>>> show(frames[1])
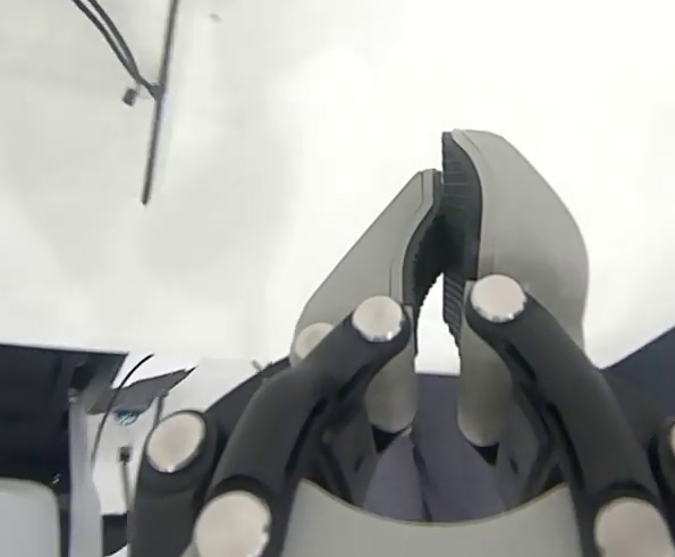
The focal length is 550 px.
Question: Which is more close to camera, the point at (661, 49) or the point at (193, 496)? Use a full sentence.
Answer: Of the point at (661, 49) and the point at (193, 496), the shallower in depth is the point at (193, 496).

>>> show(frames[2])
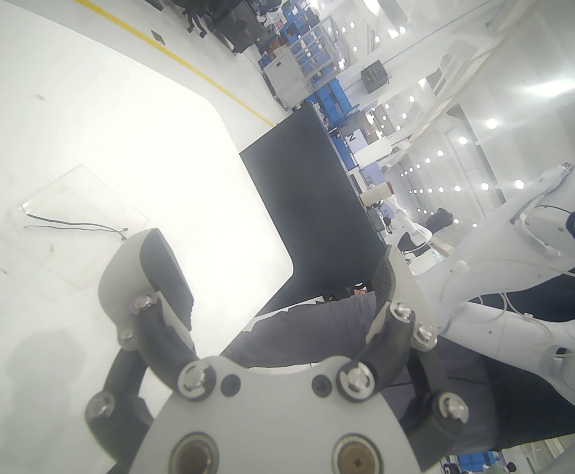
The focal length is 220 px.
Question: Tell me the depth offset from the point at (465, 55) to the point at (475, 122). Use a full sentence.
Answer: The depth of the point at (475, 122) exceeds that of the point at (465, 55) by 73.8 centimeters.

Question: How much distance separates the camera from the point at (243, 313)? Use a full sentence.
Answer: Measured from the camera, the point at (243, 313) is 40.8 centimeters away.

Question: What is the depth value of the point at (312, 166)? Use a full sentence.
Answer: The range from the camera to the point at (312, 166) is 85.2 centimeters.

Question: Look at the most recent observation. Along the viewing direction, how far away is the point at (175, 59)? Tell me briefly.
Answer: The depth of the point at (175, 59) is 198.9 centimeters.

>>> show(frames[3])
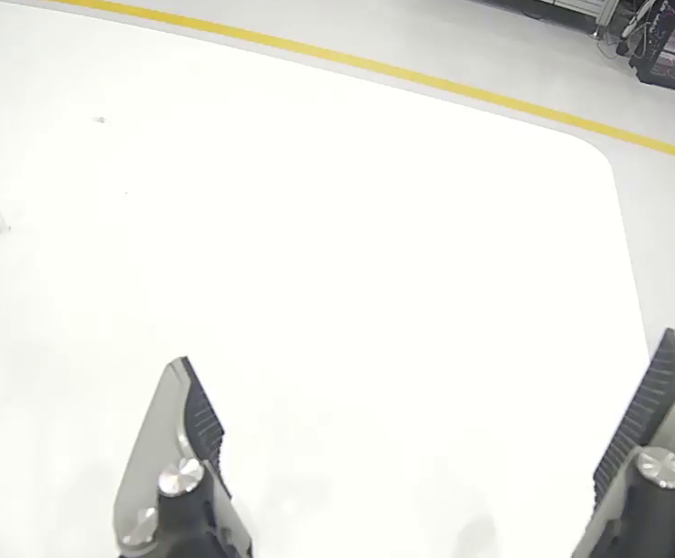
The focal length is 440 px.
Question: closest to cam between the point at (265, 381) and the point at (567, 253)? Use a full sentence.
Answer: Between the point at (265, 381) and the point at (567, 253), the lens is nearest to the point at (265, 381).

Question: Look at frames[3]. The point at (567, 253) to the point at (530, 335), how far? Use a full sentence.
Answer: In the real scene, the point at (567, 253) and the point at (530, 335) are separated by 9.7 centimeters, point to point.

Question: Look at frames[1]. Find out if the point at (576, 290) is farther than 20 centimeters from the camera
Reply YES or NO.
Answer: NO.

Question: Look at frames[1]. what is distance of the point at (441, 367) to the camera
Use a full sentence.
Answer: The distance between the lens and the point at (441, 367) is 41.6 centimeters.

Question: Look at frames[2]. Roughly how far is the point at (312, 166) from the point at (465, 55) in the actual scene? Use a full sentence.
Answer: The distance of the point at (312, 166) from the point at (465, 55) is about 548.9 centimeters.

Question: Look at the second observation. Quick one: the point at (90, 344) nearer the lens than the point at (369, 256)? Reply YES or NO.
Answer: YES.

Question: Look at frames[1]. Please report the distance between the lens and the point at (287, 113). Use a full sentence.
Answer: The camera sees the point at (287, 113) at a depth of 19.0 centimeters.

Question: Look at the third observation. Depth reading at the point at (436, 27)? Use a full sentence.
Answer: The distance between the lens and the point at (436, 27) is 245.0 centimeters.

